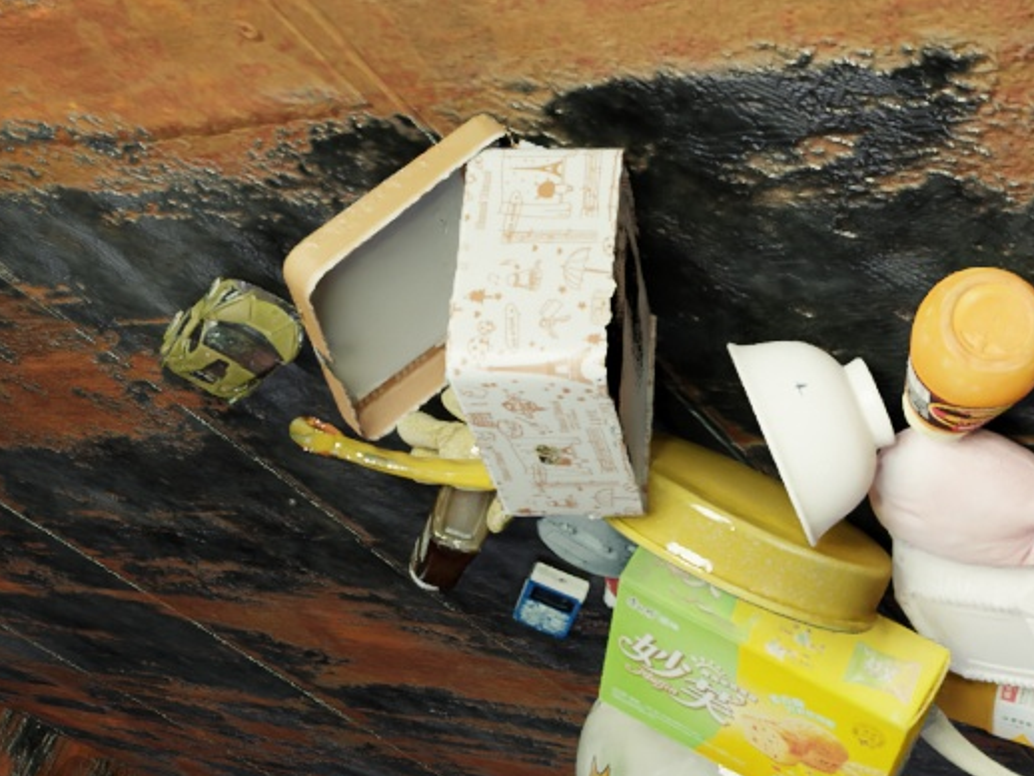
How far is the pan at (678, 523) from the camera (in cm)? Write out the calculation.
Endpoints: (303, 417), (876, 618)
Physical size ≈ 35.3 cm
Size in pixels = sqrt((876 - 303)^2 + (618 - 417)^2) = 607 px
Focal length ≈ 1830 px
Depth = focal length * physical size / size in pixels = 1830 * 35.3 / 607 = 106.4 cm
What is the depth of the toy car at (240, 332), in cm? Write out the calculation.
Endpoints: (184, 380), (280, 297)
Physical size ≈ 8.4 cm
Size in pixels = sqrt((280 - 184)^2 + (380 - 297)^2) = 127 px
Depth = focal length * physical size / size in pixels = 1830 * 8.4 / 127 = 121.0 cm
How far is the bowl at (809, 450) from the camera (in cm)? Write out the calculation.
Endpoints: (731, 343), (816, 545)
Physical size ≈ 11.8 cm
Size in pixels = sqrt((816 - 731)^2 + (545 - 343)^2) = 219 px
Depth = focal length * physical size / size in pixels = 1830 * 11.8 / 219 = 98.6 cm
